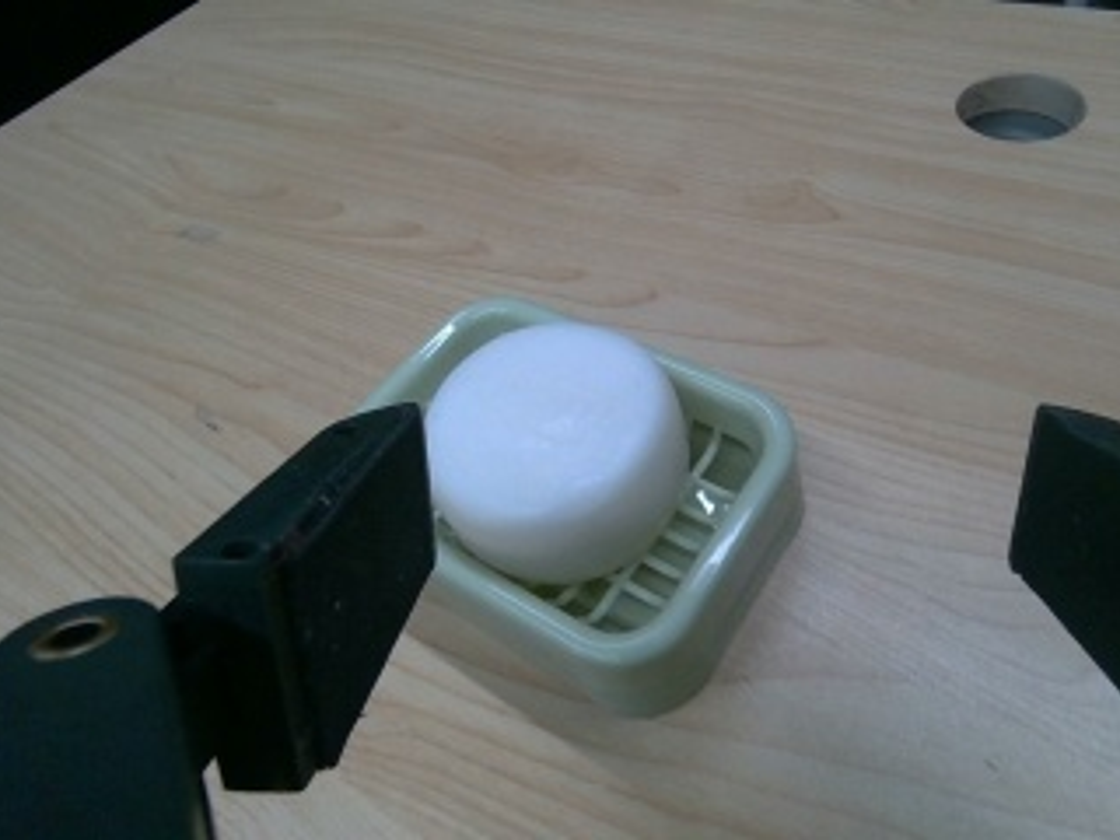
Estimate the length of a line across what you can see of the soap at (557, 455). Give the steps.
Real size ~ 6.7 cm
Edges: (519, 331), (595, 576)
Size in pixels = sqrt((595 - 519)**2 + (576 - 331)**2) = 257 px
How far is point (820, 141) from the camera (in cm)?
32.0
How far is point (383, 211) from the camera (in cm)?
34.1
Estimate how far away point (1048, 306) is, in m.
0.248
